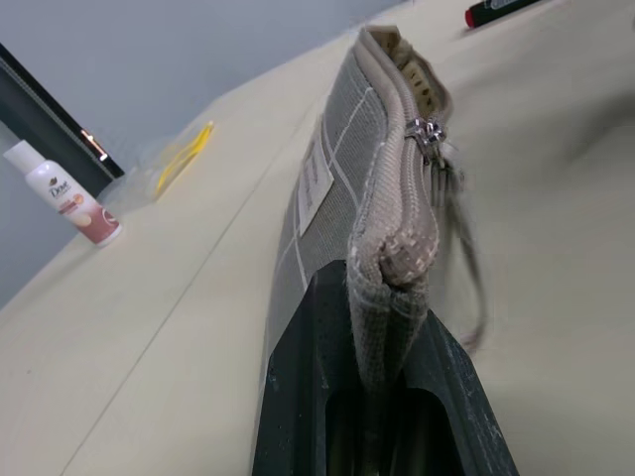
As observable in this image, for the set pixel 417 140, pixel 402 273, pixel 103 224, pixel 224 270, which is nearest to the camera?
pixel 402 273

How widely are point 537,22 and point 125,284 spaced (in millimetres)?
451

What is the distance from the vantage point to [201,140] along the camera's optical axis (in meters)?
0.65

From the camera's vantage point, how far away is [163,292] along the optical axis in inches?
12.92

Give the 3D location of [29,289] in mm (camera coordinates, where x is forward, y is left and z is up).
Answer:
(581, 444, -72)

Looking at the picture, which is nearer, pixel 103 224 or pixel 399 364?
pixel 399 364

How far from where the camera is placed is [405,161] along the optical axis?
8.3 cm

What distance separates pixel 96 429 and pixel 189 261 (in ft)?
0.49

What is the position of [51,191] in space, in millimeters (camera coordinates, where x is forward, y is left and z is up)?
(492, 347, 65)

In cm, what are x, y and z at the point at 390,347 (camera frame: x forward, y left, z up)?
(6.1, -1.1, -1.7)

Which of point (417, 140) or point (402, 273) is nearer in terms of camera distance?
point (402, 273)

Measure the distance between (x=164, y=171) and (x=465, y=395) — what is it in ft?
2.09

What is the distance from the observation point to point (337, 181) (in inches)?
5.39

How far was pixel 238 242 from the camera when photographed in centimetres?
32.0

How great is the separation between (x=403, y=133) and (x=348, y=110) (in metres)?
0.05

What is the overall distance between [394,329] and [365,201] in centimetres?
2.6

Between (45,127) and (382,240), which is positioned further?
(45,127)

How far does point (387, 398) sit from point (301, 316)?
20 millimetres

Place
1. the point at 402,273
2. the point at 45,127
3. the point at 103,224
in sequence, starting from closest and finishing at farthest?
the point at 402,273 → the point at 103,224 → the point at 45,127

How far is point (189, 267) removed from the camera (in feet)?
1.10

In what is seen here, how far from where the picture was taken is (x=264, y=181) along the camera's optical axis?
388 mm

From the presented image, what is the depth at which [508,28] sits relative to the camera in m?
0.35

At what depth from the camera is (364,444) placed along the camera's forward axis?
6.3 cm
